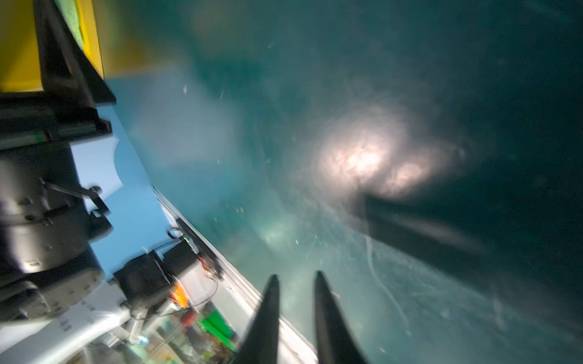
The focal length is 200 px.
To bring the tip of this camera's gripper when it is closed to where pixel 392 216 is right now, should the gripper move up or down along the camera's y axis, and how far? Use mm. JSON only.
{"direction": "up", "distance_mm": 31}

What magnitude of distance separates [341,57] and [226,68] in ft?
0.254

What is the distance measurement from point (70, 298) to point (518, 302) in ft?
1.134

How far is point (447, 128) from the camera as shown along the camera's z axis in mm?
60

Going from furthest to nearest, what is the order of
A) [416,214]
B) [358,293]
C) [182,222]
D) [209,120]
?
[182,222] → [209,120] → [358,293] → [416,214]

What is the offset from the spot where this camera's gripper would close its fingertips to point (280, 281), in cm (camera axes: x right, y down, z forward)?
(-1.2, 6.1, 11.6)

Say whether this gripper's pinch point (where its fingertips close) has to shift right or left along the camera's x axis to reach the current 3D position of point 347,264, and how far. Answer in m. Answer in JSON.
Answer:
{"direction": "right", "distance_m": 0.033}

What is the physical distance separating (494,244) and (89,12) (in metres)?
0.438

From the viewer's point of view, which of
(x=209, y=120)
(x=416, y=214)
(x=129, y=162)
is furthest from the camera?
(x=129, y=162)

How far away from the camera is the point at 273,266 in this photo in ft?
0.668

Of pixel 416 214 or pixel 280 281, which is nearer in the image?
pixel 416 214

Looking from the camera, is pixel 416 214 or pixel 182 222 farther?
pixel 182 222

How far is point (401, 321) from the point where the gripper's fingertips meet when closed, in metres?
0.067

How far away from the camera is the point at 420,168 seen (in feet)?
0.229

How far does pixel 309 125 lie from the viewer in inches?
3.77

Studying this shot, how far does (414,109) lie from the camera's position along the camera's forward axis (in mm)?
64

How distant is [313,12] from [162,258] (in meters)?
0.502

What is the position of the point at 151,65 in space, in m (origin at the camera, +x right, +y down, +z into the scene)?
(-0.142, -0.094, 0.204)

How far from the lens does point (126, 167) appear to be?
1.990 ft

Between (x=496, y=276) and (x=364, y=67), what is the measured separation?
0.079 meters

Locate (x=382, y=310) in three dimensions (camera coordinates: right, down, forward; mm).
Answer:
(51, 77, 116)

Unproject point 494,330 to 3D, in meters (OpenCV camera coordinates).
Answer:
(0.075, 0.058, 0.077)

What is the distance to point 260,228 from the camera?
0.612ft

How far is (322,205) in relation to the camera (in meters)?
0.114

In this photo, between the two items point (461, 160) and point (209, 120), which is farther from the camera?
point (209, 120)

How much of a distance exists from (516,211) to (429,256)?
0.111 feet

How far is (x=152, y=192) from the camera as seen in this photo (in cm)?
67.2
